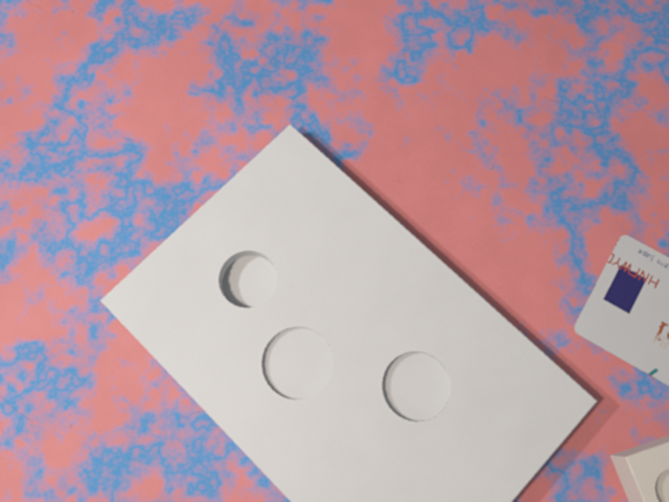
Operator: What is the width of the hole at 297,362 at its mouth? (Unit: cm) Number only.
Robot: 3.1
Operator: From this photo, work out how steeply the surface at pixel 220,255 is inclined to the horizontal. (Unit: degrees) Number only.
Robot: 1
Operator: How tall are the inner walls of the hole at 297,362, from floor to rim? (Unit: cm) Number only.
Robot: 0.3
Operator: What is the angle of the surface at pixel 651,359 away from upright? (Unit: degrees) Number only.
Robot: 90
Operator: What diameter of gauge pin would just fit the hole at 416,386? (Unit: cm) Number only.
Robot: 3.0
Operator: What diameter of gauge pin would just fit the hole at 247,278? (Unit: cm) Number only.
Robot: 2.6
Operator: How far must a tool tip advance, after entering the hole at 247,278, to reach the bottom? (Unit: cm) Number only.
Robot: 0.9
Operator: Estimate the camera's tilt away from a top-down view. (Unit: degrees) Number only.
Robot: 15
